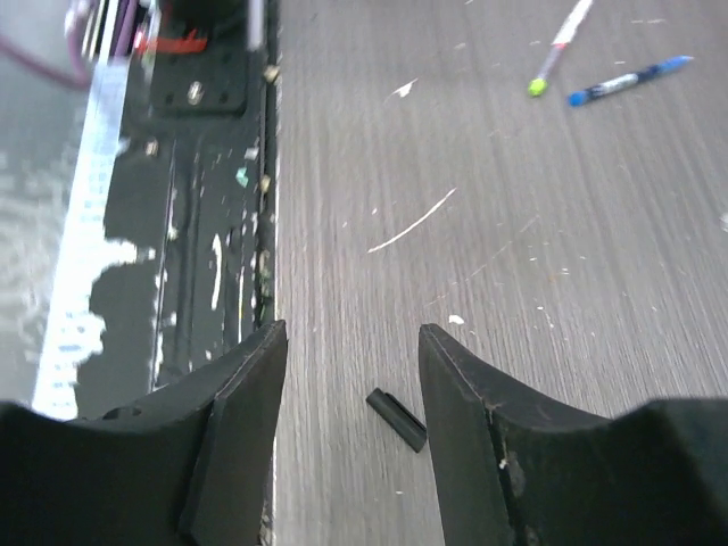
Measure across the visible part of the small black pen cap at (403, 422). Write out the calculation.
Physical span ≈ 4.1 cm
Edges: (372, 391), (424, 444)
Apparent span = √((424 − 372)² + (444 − 391)²) = 74 px
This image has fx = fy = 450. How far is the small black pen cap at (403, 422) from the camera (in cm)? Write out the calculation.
Distance = focal length × physical span ÷ apparent span = 450 × 4.1 ÷ 74 = 24.9 cm
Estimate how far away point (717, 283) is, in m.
0.303
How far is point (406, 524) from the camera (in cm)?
24.3
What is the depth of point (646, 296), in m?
0.298
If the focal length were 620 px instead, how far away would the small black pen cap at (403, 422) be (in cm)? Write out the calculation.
Distance = focal length × physical span ÷ apparent span = 620 × 4.1 ÷ 74 = 34.4 cm
